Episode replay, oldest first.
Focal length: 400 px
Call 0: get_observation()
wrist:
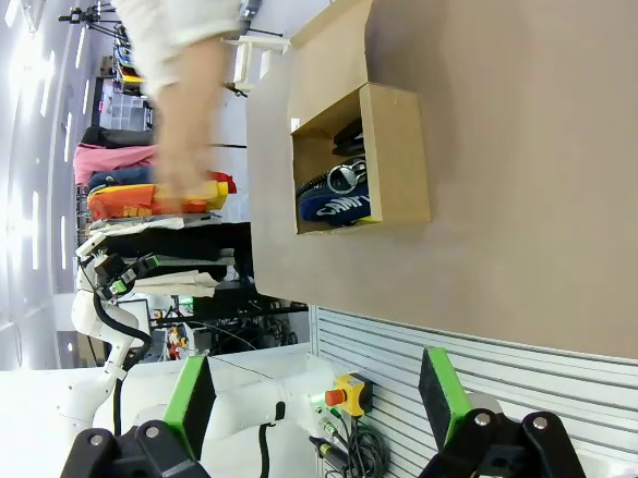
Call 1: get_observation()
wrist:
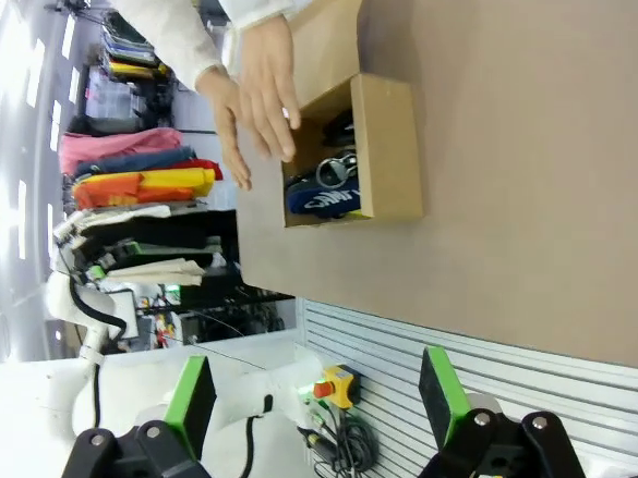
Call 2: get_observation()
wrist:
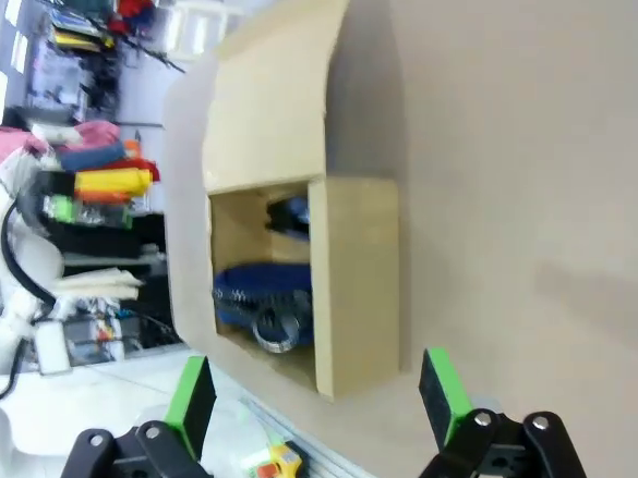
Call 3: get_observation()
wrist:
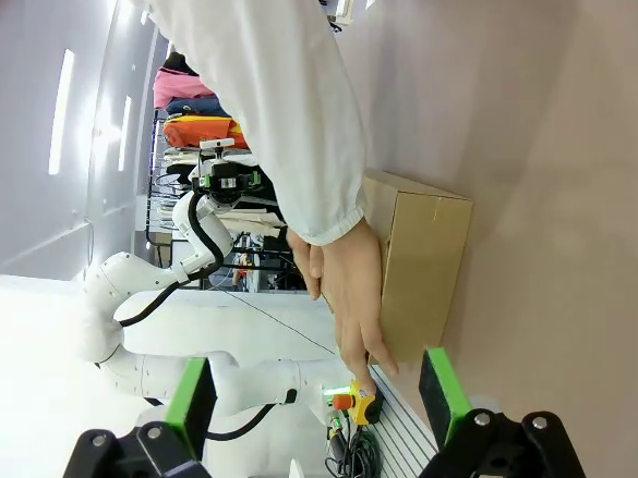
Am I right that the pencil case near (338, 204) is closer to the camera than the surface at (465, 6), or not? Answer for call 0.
no
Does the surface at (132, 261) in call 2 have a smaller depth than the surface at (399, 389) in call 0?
no
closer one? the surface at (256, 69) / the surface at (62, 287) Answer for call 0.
surface at (256, 69)
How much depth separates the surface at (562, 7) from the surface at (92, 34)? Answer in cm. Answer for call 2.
326.9
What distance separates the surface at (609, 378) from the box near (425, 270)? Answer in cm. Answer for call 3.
20.6
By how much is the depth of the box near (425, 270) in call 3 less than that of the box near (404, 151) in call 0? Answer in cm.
11.5
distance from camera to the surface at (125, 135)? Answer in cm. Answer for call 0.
200.0
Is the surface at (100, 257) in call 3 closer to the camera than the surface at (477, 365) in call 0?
no
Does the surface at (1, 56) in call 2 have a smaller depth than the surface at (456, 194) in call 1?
no
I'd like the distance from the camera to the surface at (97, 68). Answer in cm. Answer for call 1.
586.9
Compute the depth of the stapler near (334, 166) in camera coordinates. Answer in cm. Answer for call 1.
48.1
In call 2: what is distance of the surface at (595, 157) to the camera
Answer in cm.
20.6
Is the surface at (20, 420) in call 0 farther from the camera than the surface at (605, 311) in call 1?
yes
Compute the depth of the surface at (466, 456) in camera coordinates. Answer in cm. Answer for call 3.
8.0
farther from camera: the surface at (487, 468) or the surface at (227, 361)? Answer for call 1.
surface at (227, 361)
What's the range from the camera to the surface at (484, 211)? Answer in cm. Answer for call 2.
27.8
